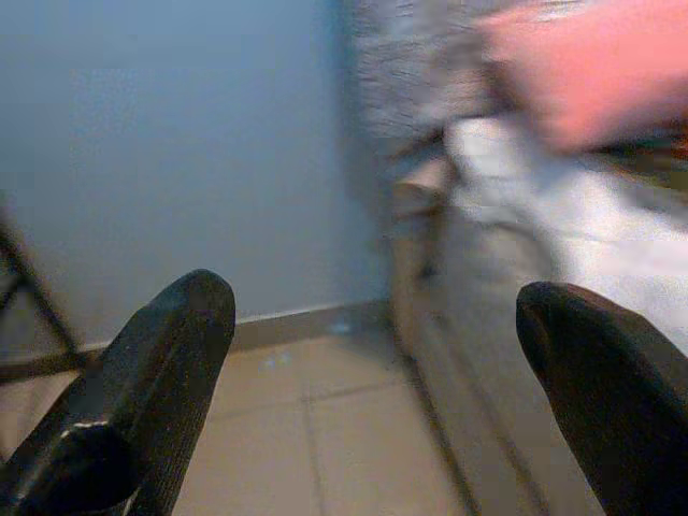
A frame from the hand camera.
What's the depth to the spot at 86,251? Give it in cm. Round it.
85

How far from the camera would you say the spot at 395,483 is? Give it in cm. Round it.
77

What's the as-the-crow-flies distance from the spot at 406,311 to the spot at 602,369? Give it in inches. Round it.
32

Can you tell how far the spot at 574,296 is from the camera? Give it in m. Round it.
0.08

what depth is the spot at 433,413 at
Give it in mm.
848

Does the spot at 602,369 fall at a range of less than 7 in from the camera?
yes

